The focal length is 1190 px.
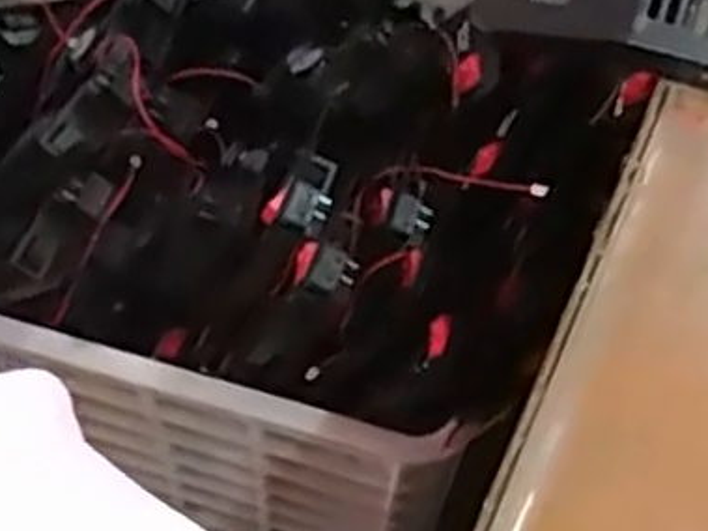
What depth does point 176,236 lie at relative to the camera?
842 millimetres

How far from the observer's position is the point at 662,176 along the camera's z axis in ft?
1.259

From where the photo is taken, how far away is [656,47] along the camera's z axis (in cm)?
39.7

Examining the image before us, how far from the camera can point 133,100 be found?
2.665 feet

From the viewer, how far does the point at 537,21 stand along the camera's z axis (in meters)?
0.404

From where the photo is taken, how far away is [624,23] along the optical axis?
1.281 ft

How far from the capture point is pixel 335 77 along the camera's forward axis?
2.909 ft

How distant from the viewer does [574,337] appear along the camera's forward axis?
35.8 centimetres

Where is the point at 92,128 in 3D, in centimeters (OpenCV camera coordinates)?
(-17.7, -9.2, 80.9)

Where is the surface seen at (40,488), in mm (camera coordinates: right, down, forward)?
(-62, 44, 231)

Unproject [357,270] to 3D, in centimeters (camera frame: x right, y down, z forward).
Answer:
(0.2, 0.3, 70.5)

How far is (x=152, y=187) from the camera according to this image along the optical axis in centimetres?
84.2
